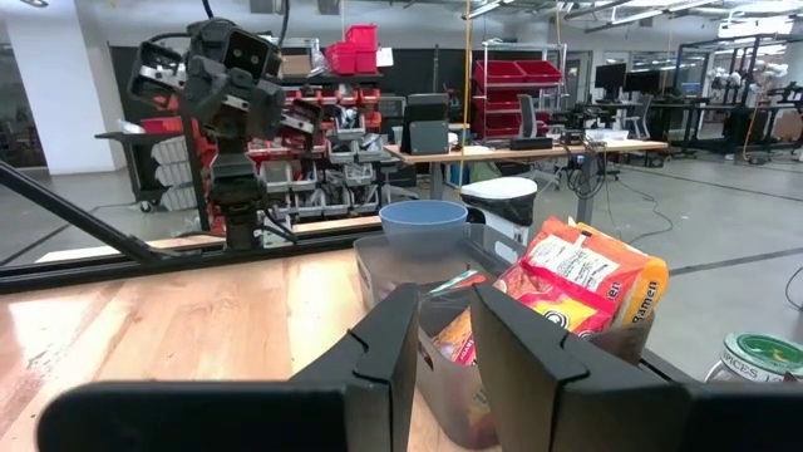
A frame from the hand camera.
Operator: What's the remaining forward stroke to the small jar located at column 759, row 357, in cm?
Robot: ~9.2 cm
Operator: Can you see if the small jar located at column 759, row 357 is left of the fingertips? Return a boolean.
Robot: false
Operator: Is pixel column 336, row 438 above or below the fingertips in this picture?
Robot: below
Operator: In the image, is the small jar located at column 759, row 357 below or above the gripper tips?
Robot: below
